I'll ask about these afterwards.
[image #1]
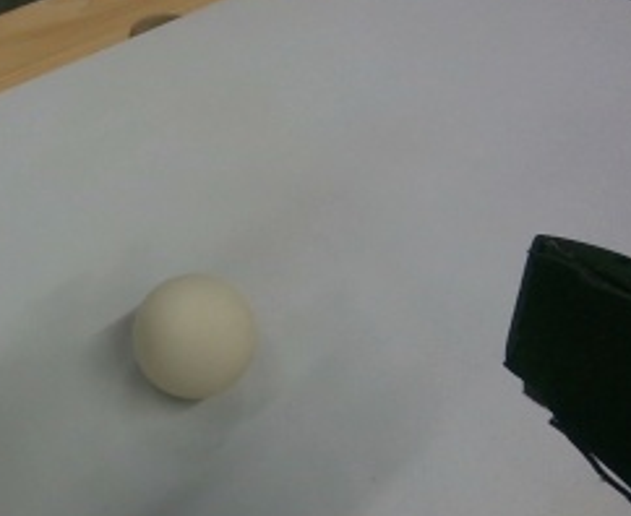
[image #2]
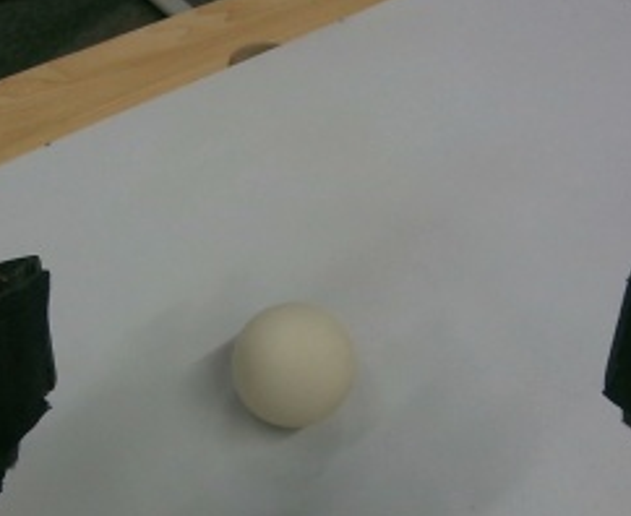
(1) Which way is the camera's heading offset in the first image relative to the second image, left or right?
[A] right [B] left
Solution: [A]
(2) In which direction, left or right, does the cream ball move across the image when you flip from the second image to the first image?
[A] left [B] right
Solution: [A]
